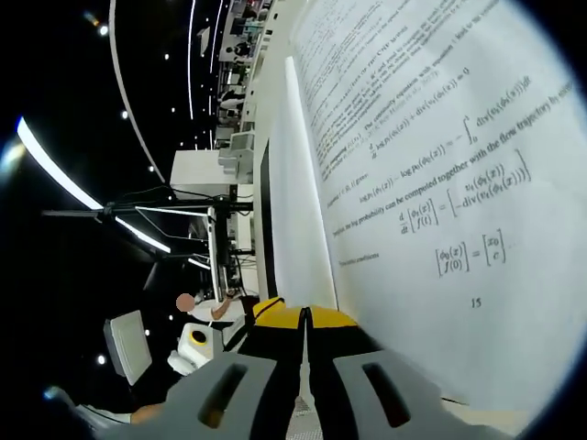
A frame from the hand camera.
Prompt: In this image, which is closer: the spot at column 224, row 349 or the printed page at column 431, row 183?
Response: It's the printed page at column 431, row 183.

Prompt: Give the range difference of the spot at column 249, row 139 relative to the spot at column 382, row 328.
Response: The spot at column 249, row 139 is farther by 2856 mm.

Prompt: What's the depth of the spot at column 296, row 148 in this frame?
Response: 156 mm, roughly.

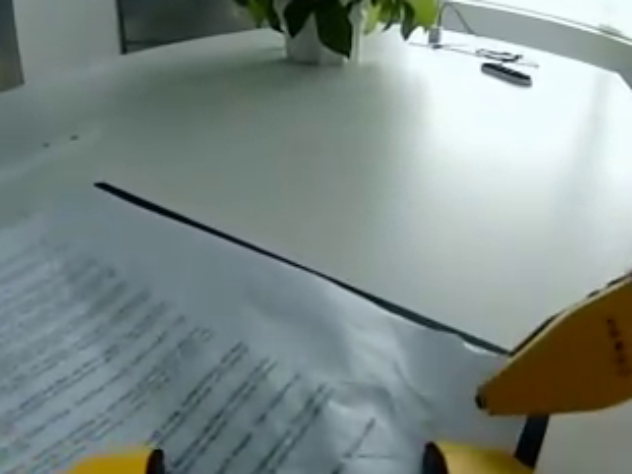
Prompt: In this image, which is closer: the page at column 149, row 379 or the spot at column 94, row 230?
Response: It's the page at column 149, row 379.

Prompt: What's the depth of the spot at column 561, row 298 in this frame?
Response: 196 mm, roughly.

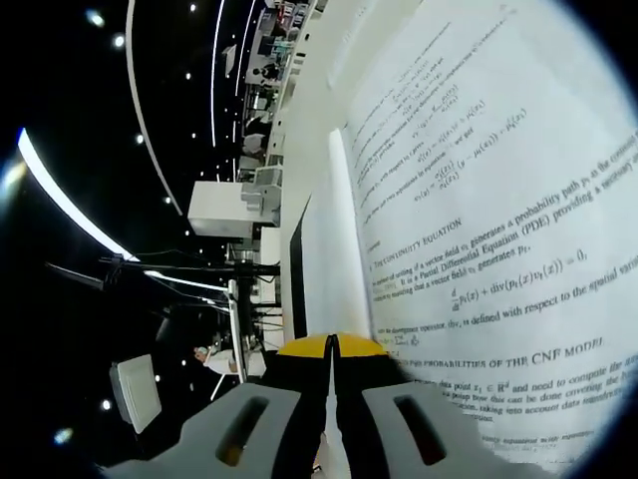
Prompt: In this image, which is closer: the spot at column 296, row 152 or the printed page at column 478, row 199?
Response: It's the printed page at column 478, row 199.

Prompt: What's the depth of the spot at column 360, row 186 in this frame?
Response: 116 mm, roughly.

